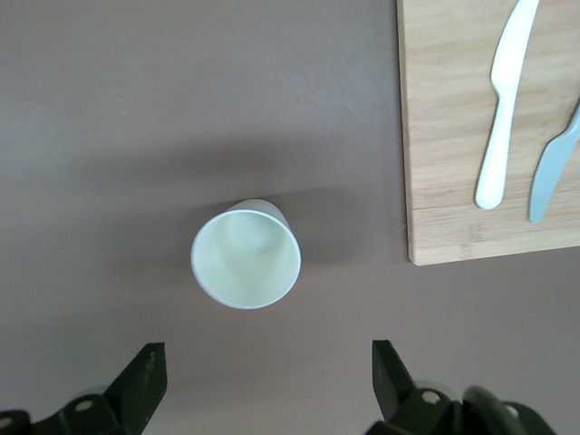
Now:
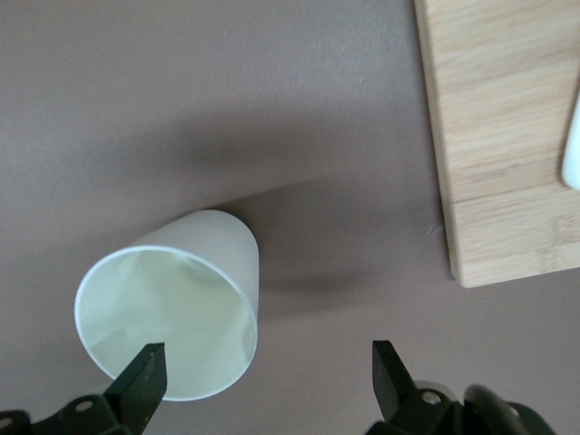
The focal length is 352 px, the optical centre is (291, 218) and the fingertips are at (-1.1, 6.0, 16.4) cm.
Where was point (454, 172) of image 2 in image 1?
[415, 191]
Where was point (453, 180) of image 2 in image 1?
[414, 196]
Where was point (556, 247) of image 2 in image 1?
[471, 244]
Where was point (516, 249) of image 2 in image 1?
[448, 242]
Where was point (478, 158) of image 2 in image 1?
[429, 184]
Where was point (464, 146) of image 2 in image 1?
[422, 176]
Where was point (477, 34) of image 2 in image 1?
[433, 113]
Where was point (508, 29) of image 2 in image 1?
[450, 113]
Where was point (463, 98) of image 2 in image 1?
[423, 148]
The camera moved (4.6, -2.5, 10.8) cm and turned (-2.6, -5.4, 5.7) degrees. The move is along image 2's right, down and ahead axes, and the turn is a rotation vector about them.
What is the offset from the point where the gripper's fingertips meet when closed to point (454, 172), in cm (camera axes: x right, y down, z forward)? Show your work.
In image 1: (415, 191)
Lens distortion: small
Without the rotation = (415, 191) rotated by (2.6, 5.4, -5.7) degrees = (450, 159)
Disparity in y = 159 - 172 = -13 px
Pixels from centre = 159 - 218 = -59 px
Depth = (focal length · move down - pixels from centre · move ahead) / disparity = (352 · (-2.5) - (-59) · 10.8) / (-13) = (-880 - (-637.2)) / (-13) = -242.8 / (-13) = 18.7 cm
Right of the camera = (x - centre x) · depth / focal length = (454 - 291) · 18.7 / 352 = 8.7 cm
Down from the camera = (y - centre y) · depth / focal length = (172 - 218) · 18.7 / 352 = -2.4 cm
From the fingertips = (right, down, depth) - fingertips = (8.7, -2.4, 18.7) - (-1.1, 6.0, 16.4) = (9.8, -8.4, 2.3) cm
Between the fingers? no
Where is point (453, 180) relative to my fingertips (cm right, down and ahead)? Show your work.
In image 1: (414, 196)
Lens distortion: small
Without the rotation = (414, 196) rotated by (2.6, 5.4, -5.7) degrees = (449, 164)
Disparity in y = 164 - 180 = -16 px
Pixels from centre = 164 - 218 = -54 px
Depth = (focal length · move down - pixels from centre · move ahead) / disparity = (352 · (-2.5) - (-54) · 10.8) / (-16) = (-880 - (-583.2)) / (-16) = -296.8 / (-16) = 18.6 cm
Right of the camera = (x - centre x) · depth / focal length = (453 - 291) · 18.6 / 352 = 8.6 cm
Down from the camera = (y - centre y) · depth / focal length = (180 - 218) · 18.6 / 352 = -2.0 cm
From the fingertips = (right, down, depth) - fingertips = (8.6, -2.0, 18.6) - (-1.1, 6.0, 16.4) = (9.7, -8.0, 2.2) cm
Between the fingers? no
